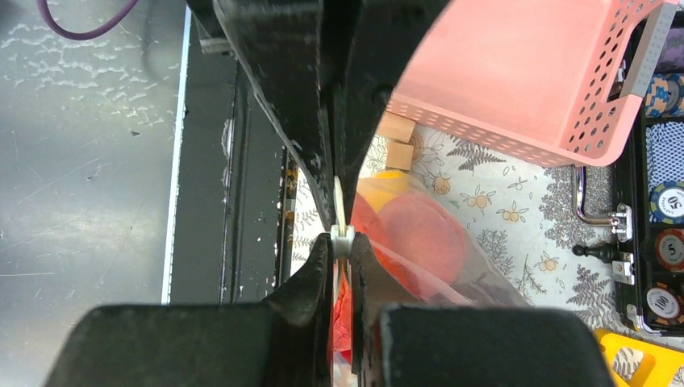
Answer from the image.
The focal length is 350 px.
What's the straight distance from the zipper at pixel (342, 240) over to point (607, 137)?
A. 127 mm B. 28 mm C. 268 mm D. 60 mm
C
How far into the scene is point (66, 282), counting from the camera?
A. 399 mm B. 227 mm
A
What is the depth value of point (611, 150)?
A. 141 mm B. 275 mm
B
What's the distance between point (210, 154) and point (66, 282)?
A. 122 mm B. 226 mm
B
